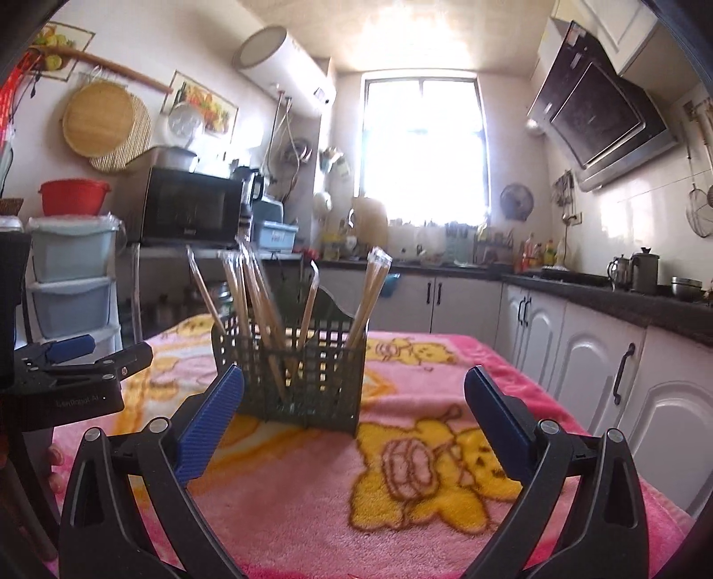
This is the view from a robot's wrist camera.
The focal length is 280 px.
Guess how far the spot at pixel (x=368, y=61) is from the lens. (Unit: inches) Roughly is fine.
approximately 75 in
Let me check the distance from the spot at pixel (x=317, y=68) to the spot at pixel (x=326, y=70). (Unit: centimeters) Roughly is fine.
approximately 51 cm
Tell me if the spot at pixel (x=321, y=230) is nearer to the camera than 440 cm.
yep
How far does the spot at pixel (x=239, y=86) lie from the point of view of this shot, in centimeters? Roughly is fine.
approximately 134 cm
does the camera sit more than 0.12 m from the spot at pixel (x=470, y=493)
yep
